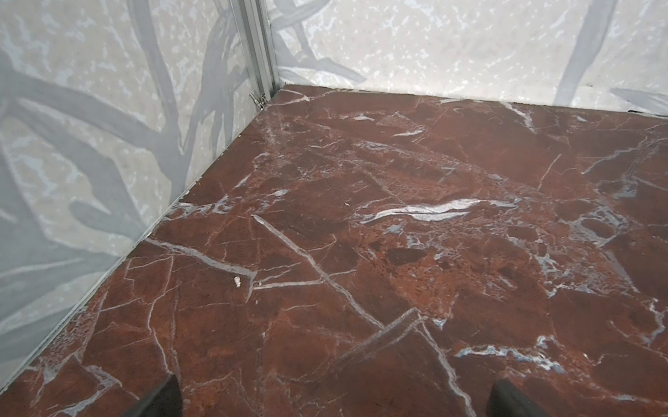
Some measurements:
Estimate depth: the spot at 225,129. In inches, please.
17.1
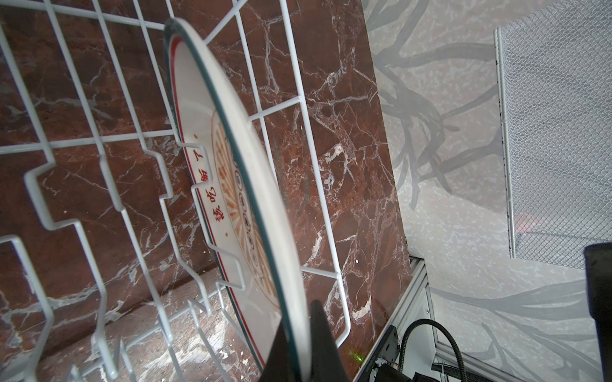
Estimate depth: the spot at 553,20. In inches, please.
12.7
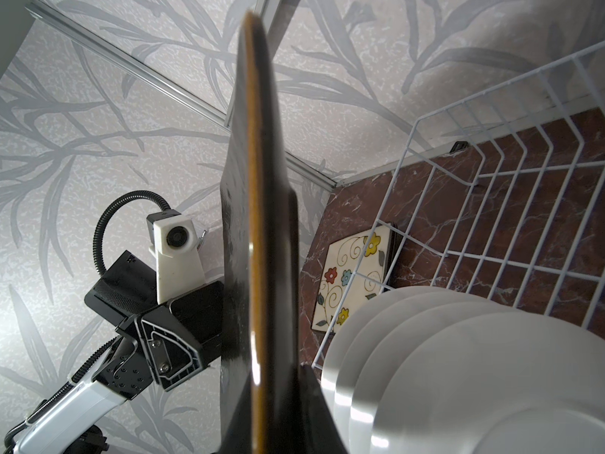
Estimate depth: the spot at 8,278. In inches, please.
22.7
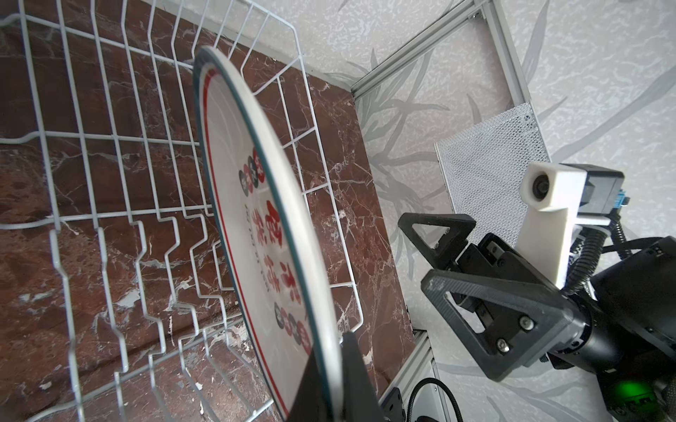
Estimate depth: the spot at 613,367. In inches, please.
7.9
